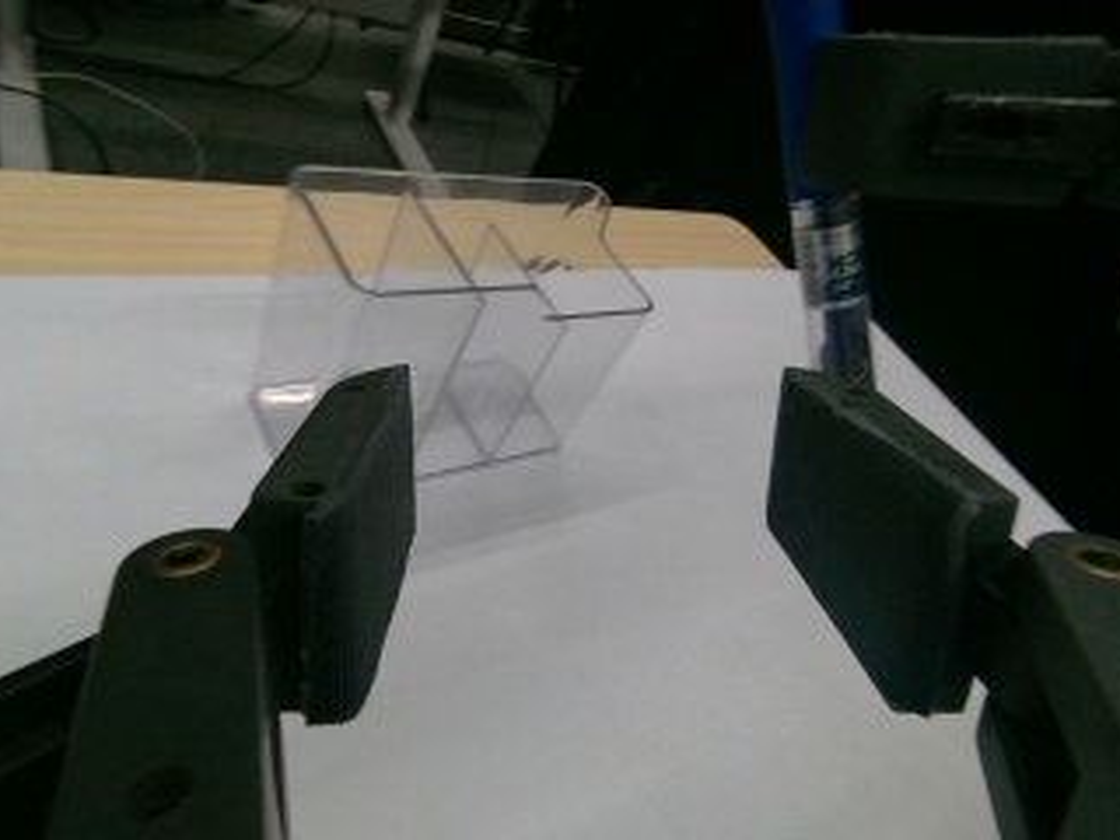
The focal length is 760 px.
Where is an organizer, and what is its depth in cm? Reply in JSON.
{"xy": [453, 274], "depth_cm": 24.4}
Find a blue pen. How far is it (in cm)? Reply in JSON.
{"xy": [845, 348], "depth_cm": 14.7}
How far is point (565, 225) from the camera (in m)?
0.31
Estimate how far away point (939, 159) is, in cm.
11.9
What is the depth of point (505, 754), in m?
0.24
